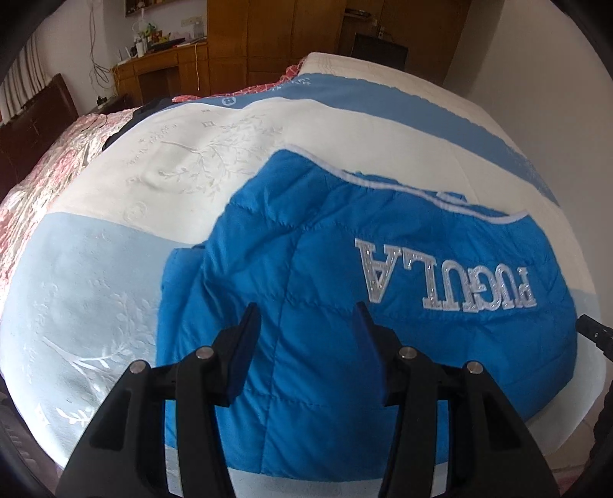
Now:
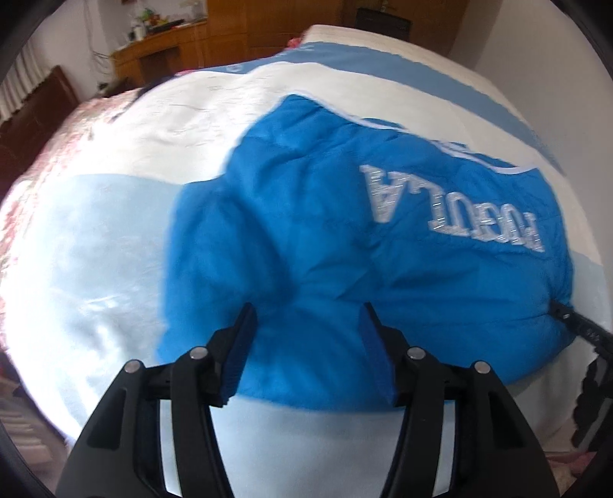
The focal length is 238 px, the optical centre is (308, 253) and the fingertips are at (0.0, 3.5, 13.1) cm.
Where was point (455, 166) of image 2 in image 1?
[450, 224]
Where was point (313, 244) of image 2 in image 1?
[302, 329]
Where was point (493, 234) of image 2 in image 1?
[485, 302]
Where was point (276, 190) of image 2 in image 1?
[265, 269]
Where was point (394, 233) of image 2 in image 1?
[387, 314]
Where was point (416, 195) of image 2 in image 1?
[410, 270]
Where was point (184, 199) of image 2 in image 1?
[172, 272]
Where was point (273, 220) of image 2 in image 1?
[261, 301]
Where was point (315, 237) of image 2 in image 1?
[304, 322]
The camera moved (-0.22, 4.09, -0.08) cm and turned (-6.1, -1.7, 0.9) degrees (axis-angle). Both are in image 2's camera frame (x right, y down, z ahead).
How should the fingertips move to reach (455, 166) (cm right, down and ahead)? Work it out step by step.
Same point in image 1: (450, 224)
Lens distortion: too large to triangulate
Depth by eye ≈ 21.3 cm
Right of the camera ≈ 16.3 cm
Down from the camera ≈ -9.6 cm
Offset = (right, down, depth) − fingertips = (16.3, -9.6, 21.3) − (0.0, 3.5, 13.1) = (16.3, -13.1, 8.2) cm
Would closing now pinch that exact spot? no
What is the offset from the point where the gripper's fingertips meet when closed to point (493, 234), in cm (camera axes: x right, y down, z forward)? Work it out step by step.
Same point in image 1: (485, 302)
Lens distortion: too large to triangulate
Depth by eye ≈ 17.0 cm
Right of the camera ≈ 17.0 cm
Down from the camera ≈ -1.7 cm
Offset = (right, down, depth) − fingertips = (17.0, -1.7, 17.0) − (0.0, 3.5, 13.1) = (17.0, -5.2, 3.9) cm
Would closing now pinch that exact spot? no
